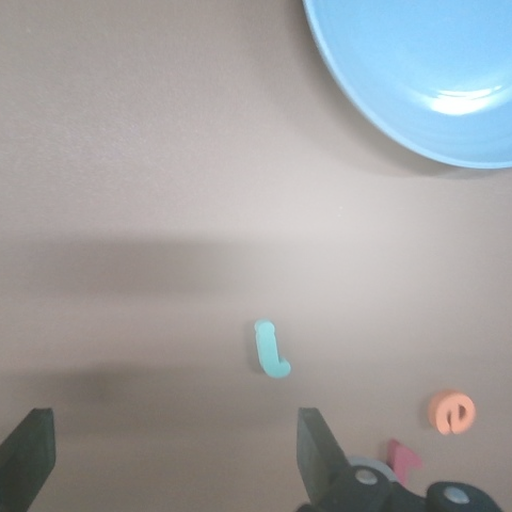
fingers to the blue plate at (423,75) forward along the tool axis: 0.065 m
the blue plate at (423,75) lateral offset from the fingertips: right 0.126 m
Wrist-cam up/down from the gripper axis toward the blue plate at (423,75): up
